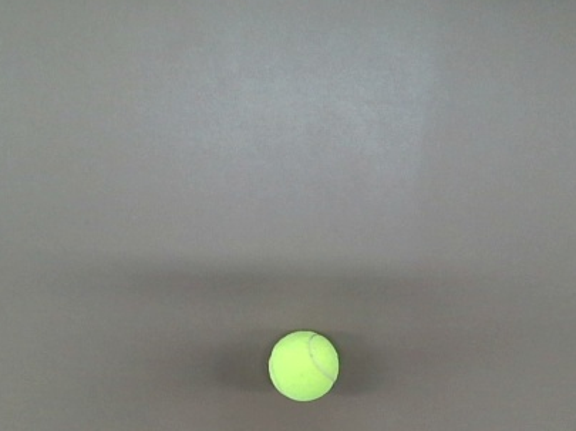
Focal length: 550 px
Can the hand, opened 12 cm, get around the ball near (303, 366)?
yes

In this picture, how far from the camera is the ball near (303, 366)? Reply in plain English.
Depth: 47.1 cm.

